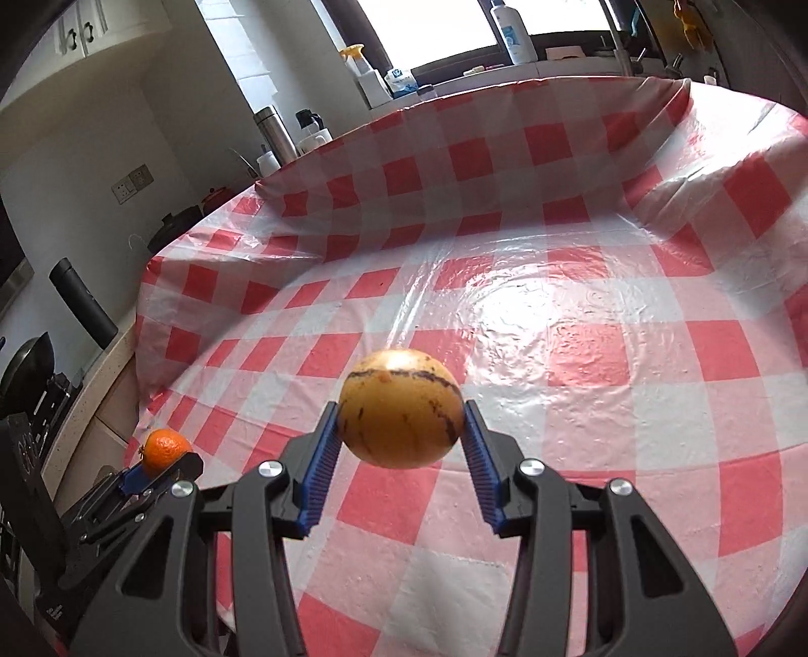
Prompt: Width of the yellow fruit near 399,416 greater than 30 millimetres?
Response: Yes

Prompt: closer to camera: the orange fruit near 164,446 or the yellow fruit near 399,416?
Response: yellow fruit

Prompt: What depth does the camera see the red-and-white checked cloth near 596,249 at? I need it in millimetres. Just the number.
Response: 258

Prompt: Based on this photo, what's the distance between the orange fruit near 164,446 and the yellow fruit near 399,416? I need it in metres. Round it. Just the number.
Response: 0.17

